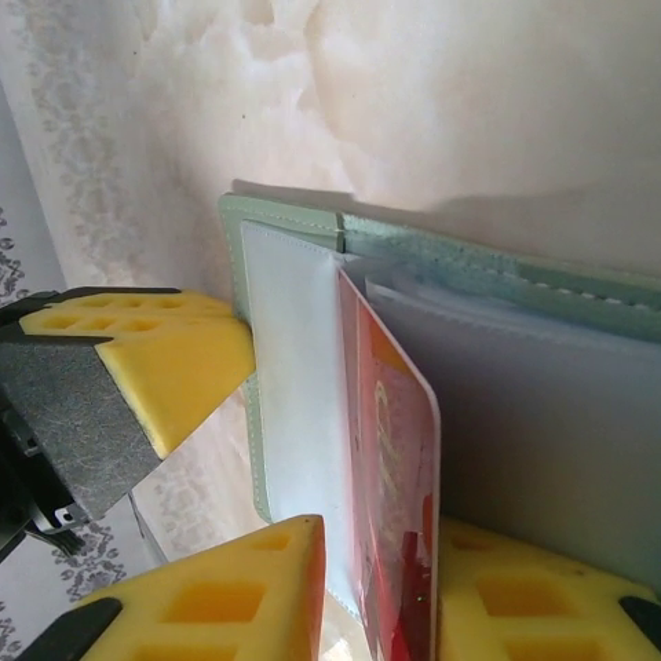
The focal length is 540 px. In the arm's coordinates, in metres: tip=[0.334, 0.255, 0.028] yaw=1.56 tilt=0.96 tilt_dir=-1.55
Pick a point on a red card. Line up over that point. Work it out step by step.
Red card: at (390, 468)
Going straight down, the gripper lands at: (372, 541)
Gap right in the picture: about 0.005 m
Gap up in the picture: about 0.020 m
Picture right, in the arm's axes = (cos(yaw), sin(yaw)) = (cos(1.56), sin(1.56)) = (0.011, 1.000)
Picture up, in the arm's axes = (-sin(yaw), cos(yaw)) = (-1.000, 0.011)
Move = gap right * picture right + gap up * picture up = 0.005 * (0.011, 1.000) + 0.020 * (-1.000, 0.011) = (-0.020, 0.005) m
Target = tip + move = (0.334, 0.255) + (-0.020, 0.005) = (0.314, 0.260) m
Length of the move = sqrt((-0.020)^2 + 0.005^2) = 0.021 m
Lined up to begin with (within 0.02 m)? 0.021 >= 0.02, so no
